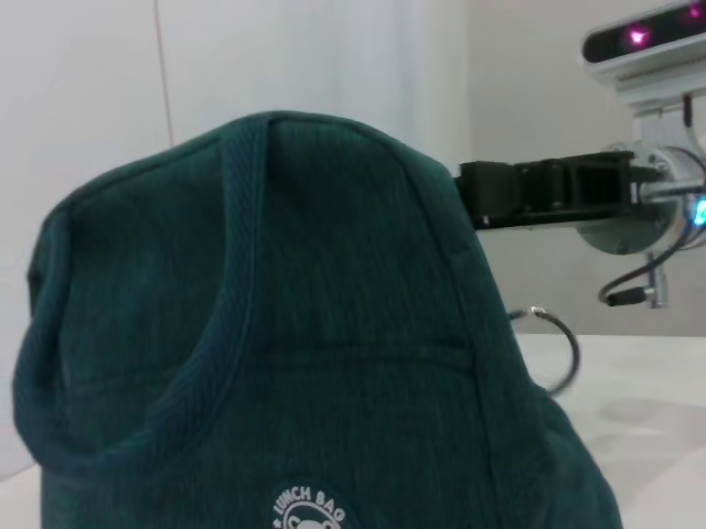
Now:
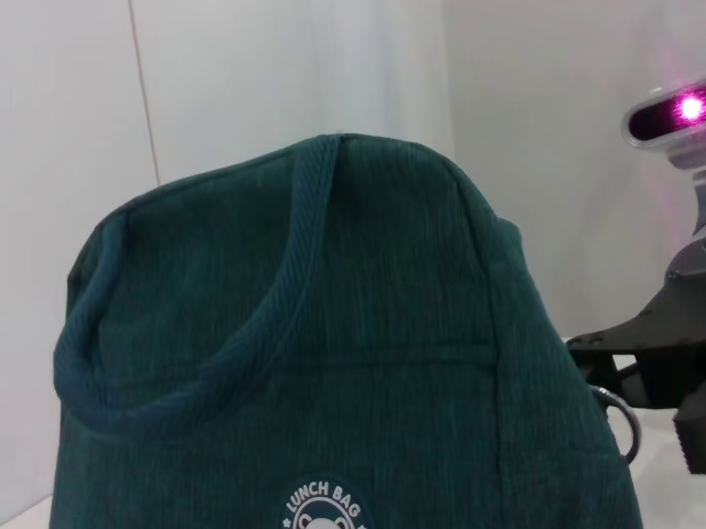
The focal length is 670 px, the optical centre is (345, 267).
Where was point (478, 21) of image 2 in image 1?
[499, 22]
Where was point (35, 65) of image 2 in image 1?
[62, 40]
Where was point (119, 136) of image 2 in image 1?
[139, 113]
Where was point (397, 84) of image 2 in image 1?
[415, 80]
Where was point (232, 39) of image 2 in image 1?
[253, 26]
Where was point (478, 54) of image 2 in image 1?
[498, 55]
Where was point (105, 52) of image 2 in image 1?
[129, 31]
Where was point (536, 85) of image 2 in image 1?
[554, 88]
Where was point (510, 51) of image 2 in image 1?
[530, 53]
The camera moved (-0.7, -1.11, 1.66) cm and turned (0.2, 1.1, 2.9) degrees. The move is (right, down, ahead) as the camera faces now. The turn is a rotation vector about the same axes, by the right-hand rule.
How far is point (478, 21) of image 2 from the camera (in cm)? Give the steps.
Match in image 1: (499, 22)
Lens distortion: small
Without the rotation = (499, 22) rotated by (-0.2, -1.1, -2.9) degrees = (473, 19)
Shift in x = 473 - 478 = -5 px, too small to triangulate
Depth ≈ 155.8 cm
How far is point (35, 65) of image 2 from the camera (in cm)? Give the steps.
Match in image 1: (62, 40)
Lens distortion: small
Without the rotation = (62, 40) rotated by (-0.2, -1.1, -2.9) degrees = (36, 56)
Shift in y = 56 - 65 = -9 px, too small to triangulate
Depth ≈ 48.1 cm
